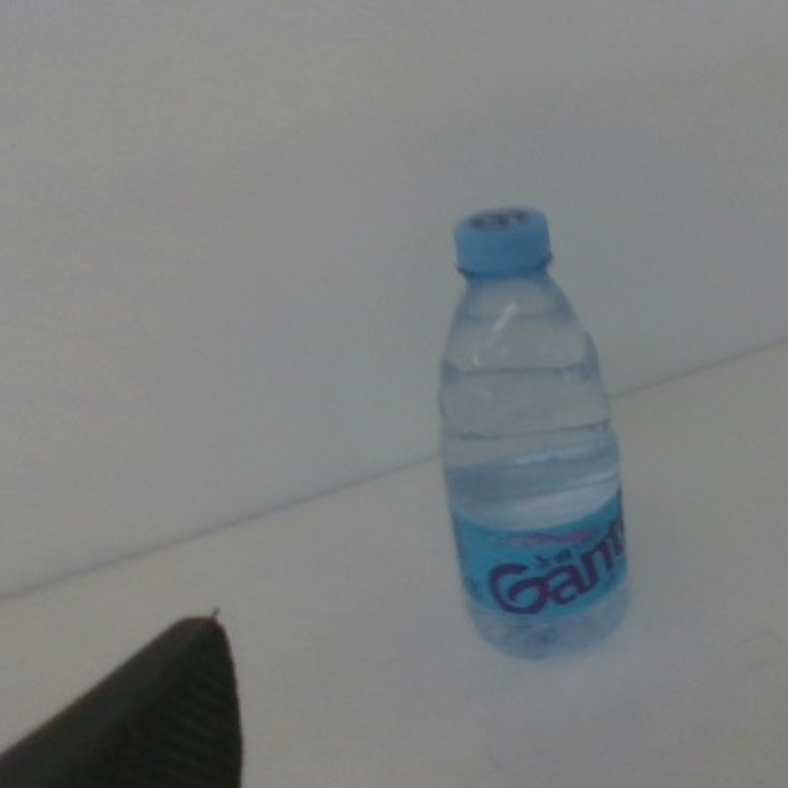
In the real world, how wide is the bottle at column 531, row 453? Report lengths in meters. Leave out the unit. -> 0.062
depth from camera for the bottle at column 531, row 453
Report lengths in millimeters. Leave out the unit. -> 361
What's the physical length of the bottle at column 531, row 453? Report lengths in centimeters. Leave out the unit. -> 16.7
